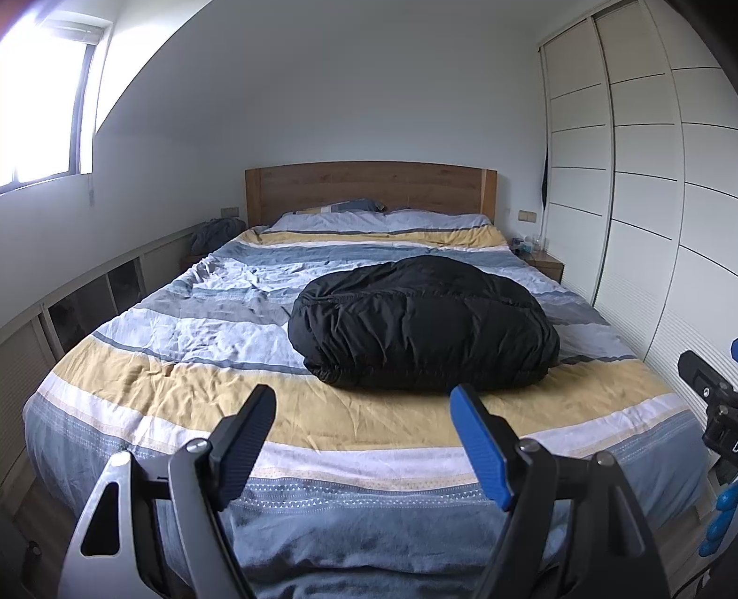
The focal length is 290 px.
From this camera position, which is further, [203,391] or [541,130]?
[541,130]

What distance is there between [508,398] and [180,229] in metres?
2.119

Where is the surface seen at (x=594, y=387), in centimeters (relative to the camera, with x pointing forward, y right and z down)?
(45.8, 48.4, 18.1)

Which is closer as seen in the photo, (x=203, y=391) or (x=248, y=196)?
(x=203, y=391)

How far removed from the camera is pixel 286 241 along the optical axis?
160.3cm

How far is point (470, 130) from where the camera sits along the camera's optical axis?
1.720 meters

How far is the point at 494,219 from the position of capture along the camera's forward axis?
1.978 metres

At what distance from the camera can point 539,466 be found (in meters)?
0.067

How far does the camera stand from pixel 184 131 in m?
1.535

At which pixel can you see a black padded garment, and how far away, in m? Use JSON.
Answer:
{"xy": [424, 332], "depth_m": 0.478}

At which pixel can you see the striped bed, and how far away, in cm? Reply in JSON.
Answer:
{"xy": [180, 384], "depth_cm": 47.2}

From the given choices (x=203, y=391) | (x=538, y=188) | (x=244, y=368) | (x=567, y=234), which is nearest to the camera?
(x=203, y=391)

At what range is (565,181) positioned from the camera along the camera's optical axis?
1575mm

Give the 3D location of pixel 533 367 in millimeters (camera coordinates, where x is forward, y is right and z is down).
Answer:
(464, 305, 123)

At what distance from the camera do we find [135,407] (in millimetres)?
384

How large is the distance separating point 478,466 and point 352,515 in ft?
0.804

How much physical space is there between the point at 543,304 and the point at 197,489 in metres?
1.015

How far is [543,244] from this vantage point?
196.5 centimetres

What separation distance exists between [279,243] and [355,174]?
2.416 feet
